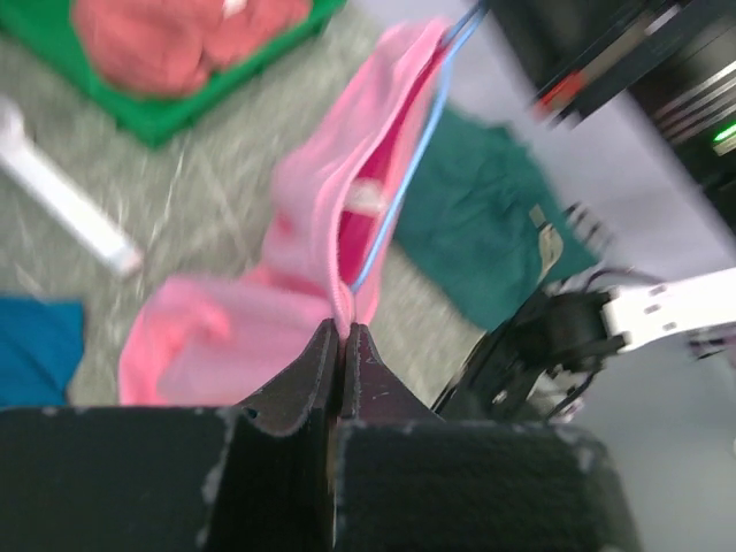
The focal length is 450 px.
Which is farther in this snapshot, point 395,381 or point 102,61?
point 102,61

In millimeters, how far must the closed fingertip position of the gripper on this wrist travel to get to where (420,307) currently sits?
412

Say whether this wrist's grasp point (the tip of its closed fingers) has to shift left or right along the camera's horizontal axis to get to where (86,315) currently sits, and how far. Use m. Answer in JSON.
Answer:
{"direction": "left", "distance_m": 0.253}

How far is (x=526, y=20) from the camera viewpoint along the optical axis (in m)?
0.205

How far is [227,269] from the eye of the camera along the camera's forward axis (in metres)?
0.478

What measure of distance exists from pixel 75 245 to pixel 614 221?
74.4 cm

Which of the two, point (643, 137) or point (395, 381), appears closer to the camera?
point (395, 381)

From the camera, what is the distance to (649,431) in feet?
2.064

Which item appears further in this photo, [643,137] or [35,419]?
[643,137]

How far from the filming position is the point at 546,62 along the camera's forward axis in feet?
0.663

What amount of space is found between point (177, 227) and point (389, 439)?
1.604 feet

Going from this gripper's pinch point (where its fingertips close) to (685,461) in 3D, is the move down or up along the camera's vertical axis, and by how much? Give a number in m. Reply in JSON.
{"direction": "down", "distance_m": 0.244}

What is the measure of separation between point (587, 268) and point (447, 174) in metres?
0.257

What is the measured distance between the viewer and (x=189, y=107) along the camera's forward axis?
1.493ft

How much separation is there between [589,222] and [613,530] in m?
0.798

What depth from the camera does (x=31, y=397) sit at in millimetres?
347

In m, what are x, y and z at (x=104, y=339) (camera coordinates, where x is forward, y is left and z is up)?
(0.411, 0.241, -0.056)

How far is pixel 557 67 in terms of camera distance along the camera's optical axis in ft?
0.645

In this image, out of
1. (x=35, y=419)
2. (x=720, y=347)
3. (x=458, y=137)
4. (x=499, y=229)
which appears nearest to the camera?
(x=35, y=419)

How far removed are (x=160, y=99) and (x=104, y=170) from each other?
4.42 inches

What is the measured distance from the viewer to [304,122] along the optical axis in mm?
584

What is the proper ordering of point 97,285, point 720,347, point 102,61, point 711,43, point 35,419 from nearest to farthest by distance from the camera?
point 35,419 < point 711,43 < point 97,285 < point 102,61 < point 720,347

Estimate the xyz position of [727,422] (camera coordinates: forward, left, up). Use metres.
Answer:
(0.698, -0.566, -0.225)

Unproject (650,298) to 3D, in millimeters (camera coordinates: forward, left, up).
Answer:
(435, -277, -19)

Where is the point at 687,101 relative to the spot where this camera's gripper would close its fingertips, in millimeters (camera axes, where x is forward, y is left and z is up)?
(26, -132, 87)

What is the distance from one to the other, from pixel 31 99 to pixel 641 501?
860 millimetres

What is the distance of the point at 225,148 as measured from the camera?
52.7cm
